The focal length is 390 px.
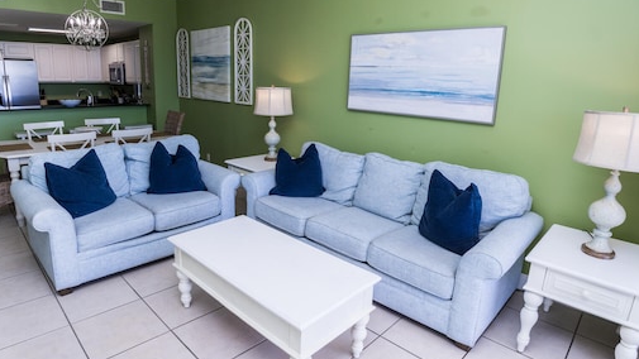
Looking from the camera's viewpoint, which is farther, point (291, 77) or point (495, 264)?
point (291, 77)

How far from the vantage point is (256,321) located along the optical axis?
1.94 metres

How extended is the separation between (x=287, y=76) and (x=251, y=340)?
2.80 meters

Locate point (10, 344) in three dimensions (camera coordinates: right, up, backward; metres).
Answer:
(-1.70, -0.91, -2.13)

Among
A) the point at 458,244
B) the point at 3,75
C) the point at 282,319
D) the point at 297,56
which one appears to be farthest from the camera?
the point at 3,75

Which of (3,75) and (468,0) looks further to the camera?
(3,75)

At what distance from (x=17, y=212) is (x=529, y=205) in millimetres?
4429

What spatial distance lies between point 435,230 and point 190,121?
14.8ft

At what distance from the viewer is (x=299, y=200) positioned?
326cm

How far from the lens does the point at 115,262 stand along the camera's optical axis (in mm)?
2787

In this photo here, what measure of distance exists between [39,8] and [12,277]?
136 inches

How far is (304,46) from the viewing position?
393 centimetres

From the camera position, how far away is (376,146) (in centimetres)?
352

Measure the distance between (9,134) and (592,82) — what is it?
5.96 meters

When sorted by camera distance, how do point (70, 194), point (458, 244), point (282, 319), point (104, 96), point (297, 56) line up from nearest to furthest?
point (282, 319)
point (458, 244)
point (70, 194)
point (297, 56)
point (104, 96)

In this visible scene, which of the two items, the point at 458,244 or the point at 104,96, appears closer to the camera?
the point at 458,244

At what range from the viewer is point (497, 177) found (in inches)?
102

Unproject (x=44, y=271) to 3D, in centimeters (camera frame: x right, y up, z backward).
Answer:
(-206, -68, -288)

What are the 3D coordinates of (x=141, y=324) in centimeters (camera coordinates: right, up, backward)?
(-108, -87, -237)

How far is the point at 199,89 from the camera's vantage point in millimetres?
5502

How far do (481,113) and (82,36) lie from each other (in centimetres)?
404

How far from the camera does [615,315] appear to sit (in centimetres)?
191

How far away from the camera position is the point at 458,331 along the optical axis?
7.25 feet
